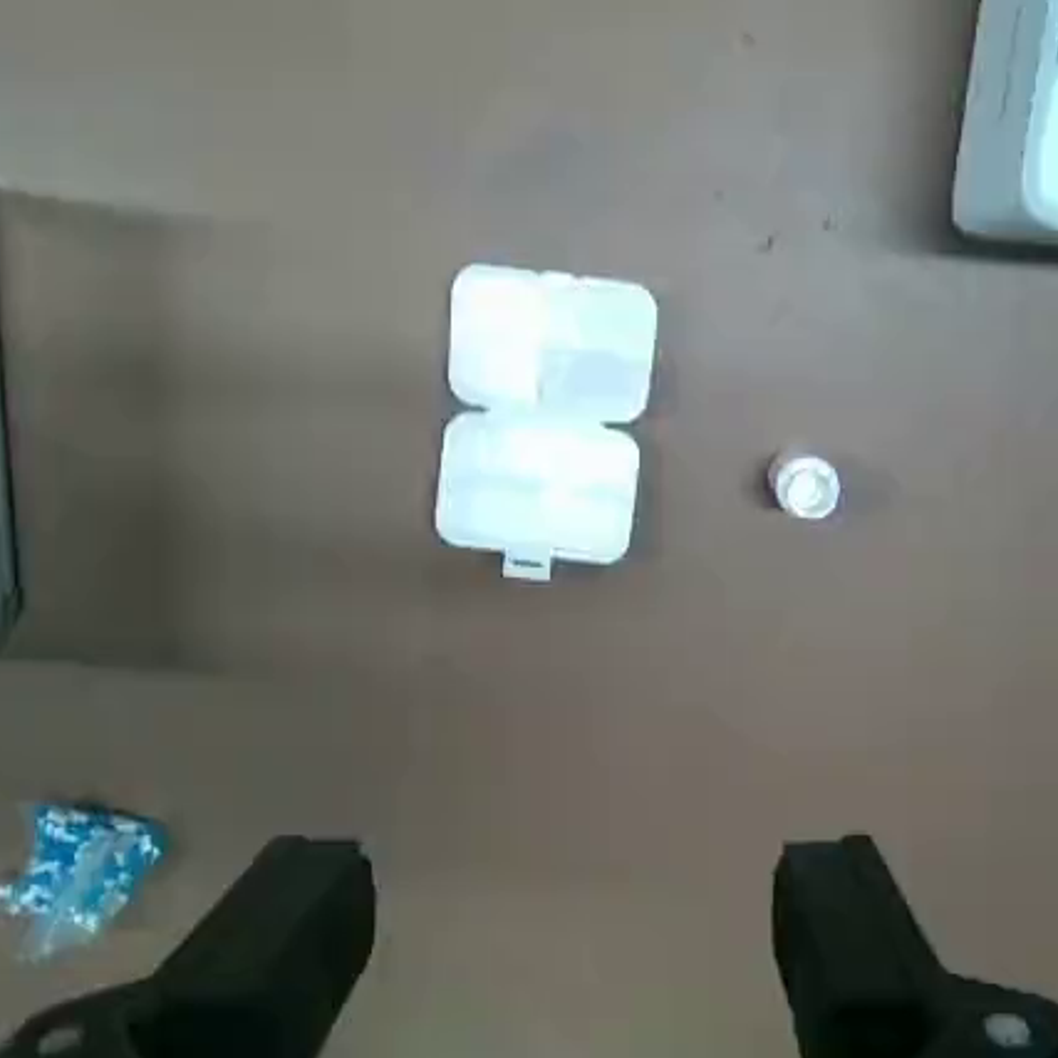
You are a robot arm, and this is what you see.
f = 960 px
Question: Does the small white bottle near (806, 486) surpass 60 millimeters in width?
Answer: Nope

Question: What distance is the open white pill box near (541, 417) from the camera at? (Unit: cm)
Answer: The open white pill box near (541, 417) sits 53.1 centimeters from the camera.

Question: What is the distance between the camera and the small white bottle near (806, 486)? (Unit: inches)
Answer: From where the picture was taken, the small white bottle near (806, 486) is about 19.9 inches away.

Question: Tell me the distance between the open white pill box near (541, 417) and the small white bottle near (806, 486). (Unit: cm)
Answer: Straight-line distance, the open white pill box near (541, 417) to the small white bottle near (806, 486): 15.0 centimeters.

